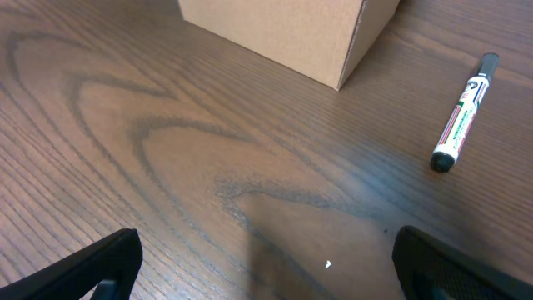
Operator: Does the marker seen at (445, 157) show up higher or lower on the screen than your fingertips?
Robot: Higher.
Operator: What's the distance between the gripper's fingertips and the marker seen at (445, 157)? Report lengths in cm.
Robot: 16.4 centimetres.
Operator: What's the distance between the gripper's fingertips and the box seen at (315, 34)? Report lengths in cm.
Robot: 17.2 centimetres.
